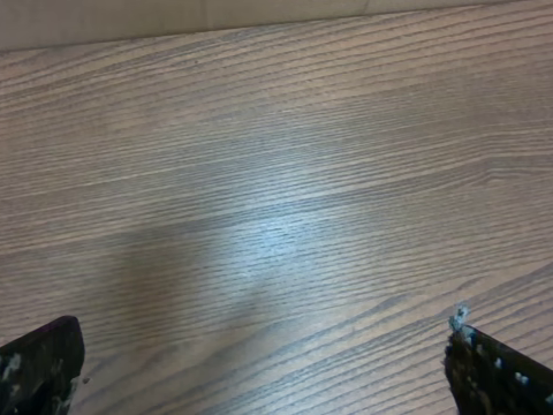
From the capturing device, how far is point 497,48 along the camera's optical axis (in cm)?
36.5

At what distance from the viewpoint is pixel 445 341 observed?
0.313 meters

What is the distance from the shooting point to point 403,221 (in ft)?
1.064

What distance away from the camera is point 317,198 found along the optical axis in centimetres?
31.7

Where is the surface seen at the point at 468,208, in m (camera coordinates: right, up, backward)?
(0.171, -0.001, -0.334)

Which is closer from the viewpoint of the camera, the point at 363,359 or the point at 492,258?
the point at 363,359

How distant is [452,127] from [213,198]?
0.226 metres

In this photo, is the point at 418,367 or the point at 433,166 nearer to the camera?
the point at 418,367

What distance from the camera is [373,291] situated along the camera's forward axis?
1.021 feet

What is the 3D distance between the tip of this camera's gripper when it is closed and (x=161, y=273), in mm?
216

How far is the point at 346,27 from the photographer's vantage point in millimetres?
347

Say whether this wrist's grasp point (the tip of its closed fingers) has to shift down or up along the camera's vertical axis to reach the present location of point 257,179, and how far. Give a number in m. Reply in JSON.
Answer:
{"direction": "up", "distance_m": 0.057}

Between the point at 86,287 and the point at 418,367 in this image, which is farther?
the point at 418,367

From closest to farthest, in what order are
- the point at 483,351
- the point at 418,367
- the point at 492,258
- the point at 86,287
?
the point at 483,351 < the point at 86,287 < the point at 418,367 < the point at 492,258

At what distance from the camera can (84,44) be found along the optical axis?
31.2cm

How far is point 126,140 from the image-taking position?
30.4cm

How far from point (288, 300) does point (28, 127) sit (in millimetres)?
252

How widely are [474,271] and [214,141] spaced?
24.9 cm

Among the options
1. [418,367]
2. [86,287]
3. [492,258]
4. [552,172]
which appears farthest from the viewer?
[552,172]

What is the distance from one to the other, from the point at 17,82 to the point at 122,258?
0.170 m

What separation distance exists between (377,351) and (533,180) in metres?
0.216

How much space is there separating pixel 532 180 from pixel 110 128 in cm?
37.8

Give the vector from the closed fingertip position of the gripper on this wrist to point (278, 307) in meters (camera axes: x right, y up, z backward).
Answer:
(0.004, -0.046, -0.204)

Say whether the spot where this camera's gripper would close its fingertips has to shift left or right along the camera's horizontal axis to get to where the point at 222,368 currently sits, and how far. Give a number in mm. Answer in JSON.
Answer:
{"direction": "left", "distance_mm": 39}

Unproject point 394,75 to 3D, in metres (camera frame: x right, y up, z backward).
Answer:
(0.109, 0.121, -0.345)

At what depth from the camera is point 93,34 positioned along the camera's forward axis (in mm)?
303

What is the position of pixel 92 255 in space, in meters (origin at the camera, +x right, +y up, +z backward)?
(-0.143, -0.037, -0.287)
